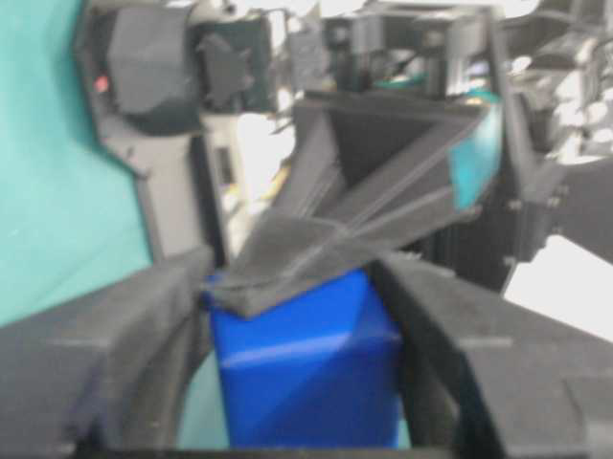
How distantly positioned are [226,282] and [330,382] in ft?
0.120

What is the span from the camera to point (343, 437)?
0.146m

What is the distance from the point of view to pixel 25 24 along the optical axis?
0.449 m

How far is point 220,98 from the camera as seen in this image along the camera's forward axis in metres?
0.533

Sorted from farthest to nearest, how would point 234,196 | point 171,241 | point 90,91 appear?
1. point 234,196
2. point 171,241
3. point 90,91

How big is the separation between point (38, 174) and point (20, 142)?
28 mm

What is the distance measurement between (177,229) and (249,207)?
0.248 m

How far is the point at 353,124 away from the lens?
7.28 inches

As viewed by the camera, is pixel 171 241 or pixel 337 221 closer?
pixel 337 221

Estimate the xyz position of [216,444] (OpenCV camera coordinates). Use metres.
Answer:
(-0.087, 0.207, 0.629)

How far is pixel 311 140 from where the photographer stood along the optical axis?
184mm

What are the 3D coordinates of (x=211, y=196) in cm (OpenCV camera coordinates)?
(-10.5, -4.9, 71.0)

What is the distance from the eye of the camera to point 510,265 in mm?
218

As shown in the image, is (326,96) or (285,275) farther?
(326,96)

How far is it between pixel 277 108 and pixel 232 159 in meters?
0.341

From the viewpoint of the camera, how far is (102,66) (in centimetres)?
50.6

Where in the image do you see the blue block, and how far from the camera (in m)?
[306,383], 0.137 m

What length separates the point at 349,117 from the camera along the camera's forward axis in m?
0.185
